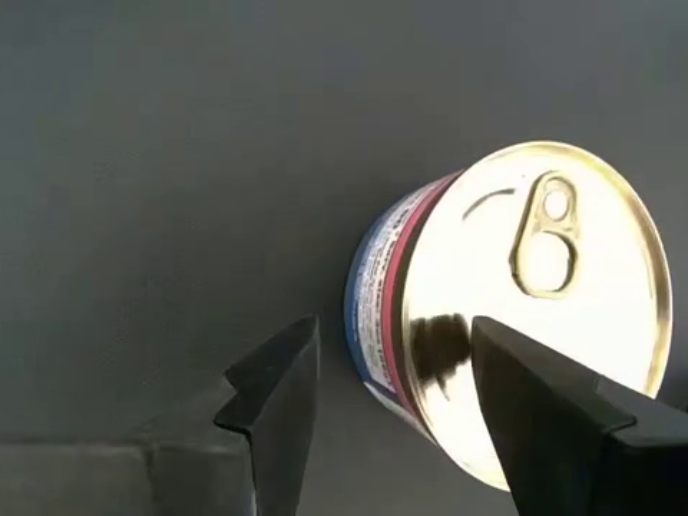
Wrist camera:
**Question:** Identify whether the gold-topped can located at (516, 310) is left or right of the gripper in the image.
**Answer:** Right.

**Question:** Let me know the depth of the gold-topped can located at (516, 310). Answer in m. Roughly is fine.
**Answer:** 0.11 m.

